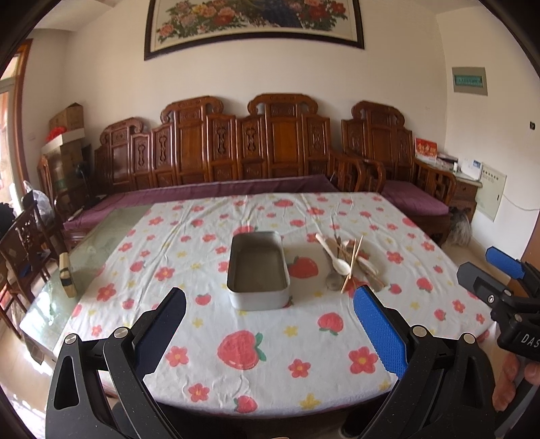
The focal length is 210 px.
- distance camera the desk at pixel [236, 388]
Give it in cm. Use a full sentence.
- The range from the camera to the desk at pixel [236, 388] is 24.9 cm.
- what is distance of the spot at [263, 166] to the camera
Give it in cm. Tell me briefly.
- The depth of the spot at [263, 166] is 147.7 cm.
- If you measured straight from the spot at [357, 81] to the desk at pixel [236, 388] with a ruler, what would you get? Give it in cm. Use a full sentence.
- Measured point to point, the spot at [357, 81] and the desk at pixel [236, 388] are 190.8 cm apart.
